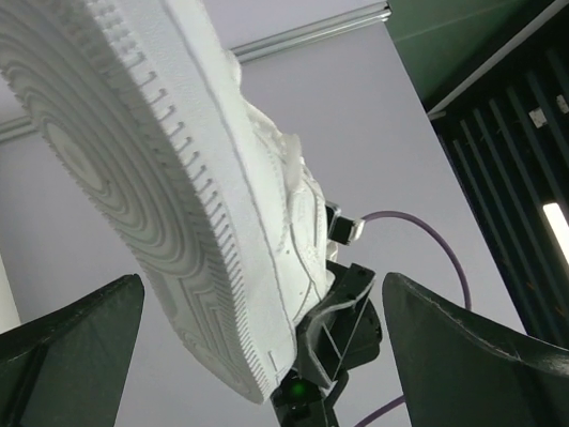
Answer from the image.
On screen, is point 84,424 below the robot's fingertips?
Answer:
yes
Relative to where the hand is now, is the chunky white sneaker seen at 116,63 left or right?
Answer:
left
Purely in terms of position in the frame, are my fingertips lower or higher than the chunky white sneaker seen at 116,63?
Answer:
lower
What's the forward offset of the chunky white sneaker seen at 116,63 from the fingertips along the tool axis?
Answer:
21 millimeters
